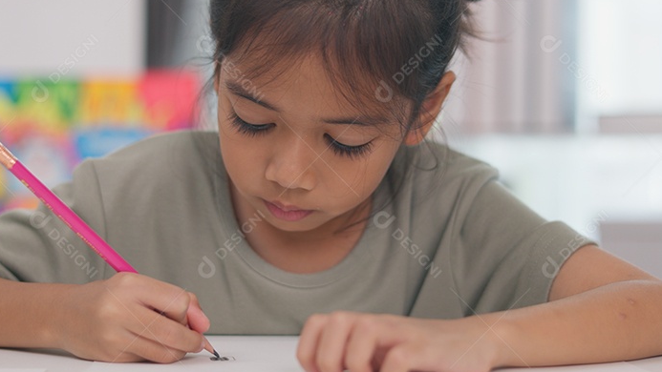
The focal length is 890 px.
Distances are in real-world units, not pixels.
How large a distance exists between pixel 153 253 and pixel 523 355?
0.48m

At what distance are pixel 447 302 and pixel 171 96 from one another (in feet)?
6.15

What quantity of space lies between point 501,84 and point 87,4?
137 cm

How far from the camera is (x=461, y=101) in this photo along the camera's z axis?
295 cm

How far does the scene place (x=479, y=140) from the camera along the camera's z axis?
298cm

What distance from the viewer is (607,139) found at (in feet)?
9.29

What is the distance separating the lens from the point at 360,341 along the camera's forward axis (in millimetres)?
618

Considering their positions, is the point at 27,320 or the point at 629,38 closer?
the point at 27,320

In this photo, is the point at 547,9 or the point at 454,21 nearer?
the point at 454,21

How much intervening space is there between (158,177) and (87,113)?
1.71m

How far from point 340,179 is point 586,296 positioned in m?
0.25

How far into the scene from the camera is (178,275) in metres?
1.02

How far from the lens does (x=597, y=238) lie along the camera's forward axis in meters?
2.40

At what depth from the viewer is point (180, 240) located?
40.2 inches

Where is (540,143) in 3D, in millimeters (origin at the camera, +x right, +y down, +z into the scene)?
(697, -142, 2960)

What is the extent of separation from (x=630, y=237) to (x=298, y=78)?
4.02 feet

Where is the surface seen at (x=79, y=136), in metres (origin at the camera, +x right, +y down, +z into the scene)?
(-0.75, -0.15, 2.63)

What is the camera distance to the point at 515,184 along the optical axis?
300 centimetres

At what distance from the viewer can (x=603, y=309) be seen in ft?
2.49

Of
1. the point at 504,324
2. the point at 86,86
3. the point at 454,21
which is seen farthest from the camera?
the point at 86,86

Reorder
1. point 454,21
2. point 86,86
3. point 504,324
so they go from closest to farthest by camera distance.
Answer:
1. point 504,324
2. point 454,21
3. point 86,86

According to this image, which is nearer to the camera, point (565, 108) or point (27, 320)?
point (27, 320)

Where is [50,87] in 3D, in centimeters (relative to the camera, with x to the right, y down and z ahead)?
(-84, -30, 263)
